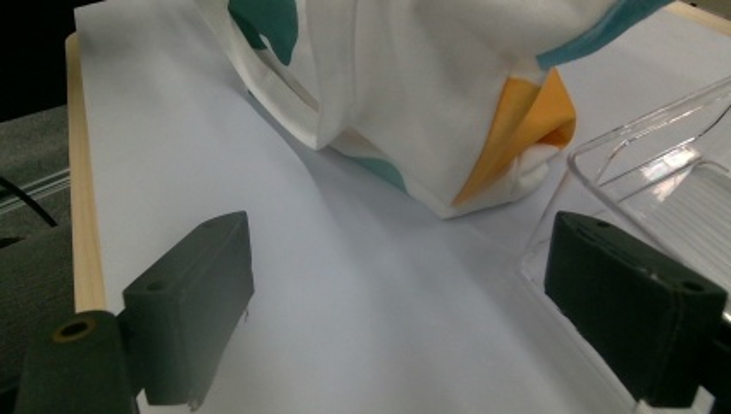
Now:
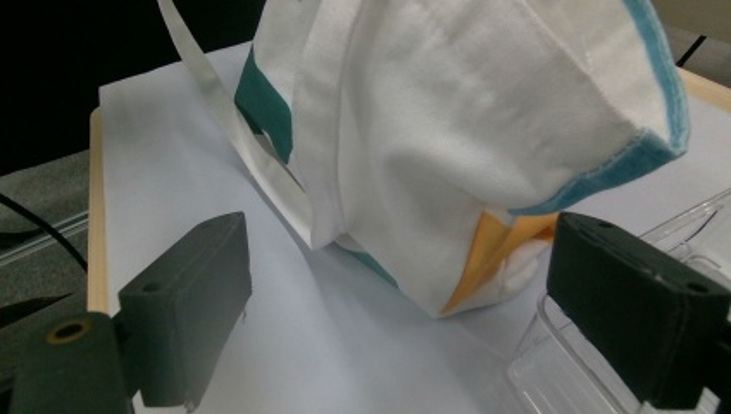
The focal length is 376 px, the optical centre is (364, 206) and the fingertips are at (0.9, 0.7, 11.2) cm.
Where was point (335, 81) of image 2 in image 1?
out of view
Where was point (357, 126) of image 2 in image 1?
out of view
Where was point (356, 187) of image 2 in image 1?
[370, 58]
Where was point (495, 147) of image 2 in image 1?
out of view
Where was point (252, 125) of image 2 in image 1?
[248, 32]
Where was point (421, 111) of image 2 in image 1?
out of view
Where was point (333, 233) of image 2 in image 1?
[342, 122]
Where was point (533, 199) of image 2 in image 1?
[575, 28]
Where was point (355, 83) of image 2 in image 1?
out of view
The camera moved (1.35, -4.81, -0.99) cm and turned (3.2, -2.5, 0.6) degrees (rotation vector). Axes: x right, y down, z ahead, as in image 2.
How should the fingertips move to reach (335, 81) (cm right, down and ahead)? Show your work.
Same point in image 1: out of view, so can't triangulate
Depth by eye ≈ 14.6 cm
Right of the camera = (x - centre x) * depth / focal length = (335 - 364) * 14.6 / 376 = -1.1 cm
Down from the camera = (y - centre y) * depth / focal length = (81 - 206) * 14.6 / 376 = -4.9 cm
Offset = (right, down, depth) - fingertips = (-1.1, -4.9, 14.6) - (0.9, 0.7, 11.2) = (-2.0, -5.6, 3.4) cm
If I closed now, would that point be between the fingertips? no
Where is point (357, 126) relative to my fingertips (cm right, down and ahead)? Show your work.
Same point in image 1: out of view, so can't triangulate
Depth by eye ≈ 16.2 cm
Right of the camera = (x - centre x) * depth / focal length = (357 - 364) * 16.2 / 376 = -0.3 cm
Down from the camera = (y - centre y) * depth / focal length = (126 - 206) * 16.2 / 376 = -3.4 cm
Offset = (right, down, depth) - fingertips = (-0.3, -3.4, 16.2) - (0.9, 0.7, 11.2) = (-1.2, -4.1, 5.0) cm
If I closed now, would that point be between the fingertips? no
